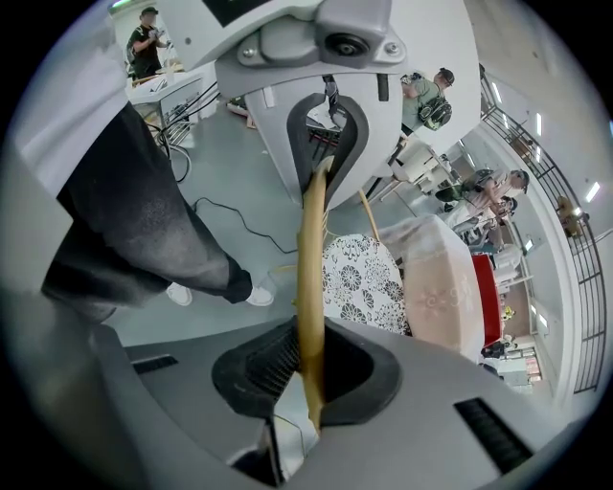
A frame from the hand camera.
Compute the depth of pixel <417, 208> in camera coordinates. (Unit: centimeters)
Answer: 210.8 centimeters
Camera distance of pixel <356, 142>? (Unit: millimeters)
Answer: 80 millimeters
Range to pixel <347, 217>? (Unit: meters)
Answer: 1.241 meters
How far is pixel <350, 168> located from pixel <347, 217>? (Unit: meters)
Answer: 1.201 meters
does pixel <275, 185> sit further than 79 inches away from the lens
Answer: nope
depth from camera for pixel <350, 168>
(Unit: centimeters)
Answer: 9.4 centimeters
